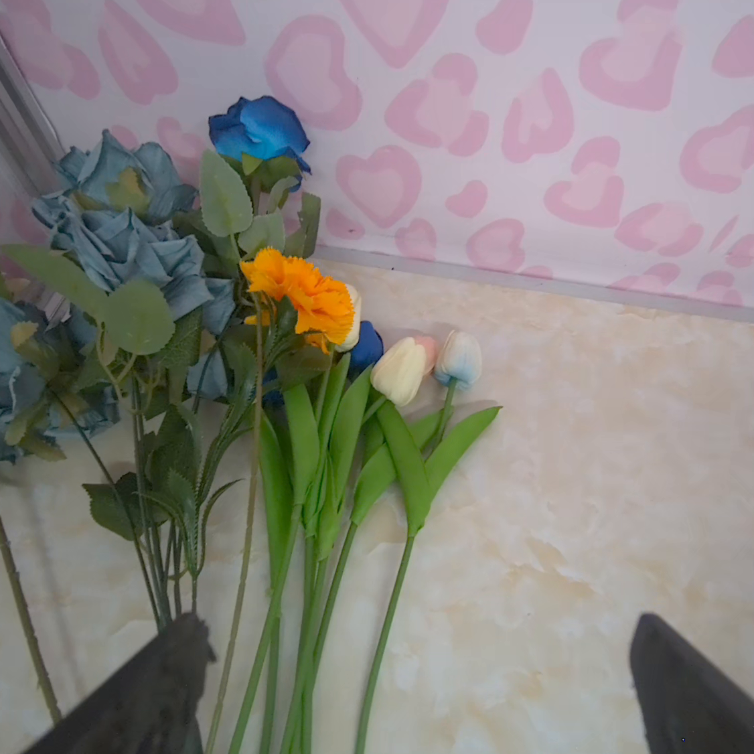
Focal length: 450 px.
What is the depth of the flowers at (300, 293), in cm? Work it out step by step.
Real size ≈ 7.2 cm
Endpoints: (253, 259), (351, 331)
Apparent size = √((351 − 253)² + (331 − 259)²) = 122 px
Depth = focal length × real size ÷ apparent size = 450 × 7.2 ÷ 122 = 26.6 cm
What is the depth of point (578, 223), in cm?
40.3
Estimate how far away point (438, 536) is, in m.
0.298
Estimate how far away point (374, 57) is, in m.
0.315
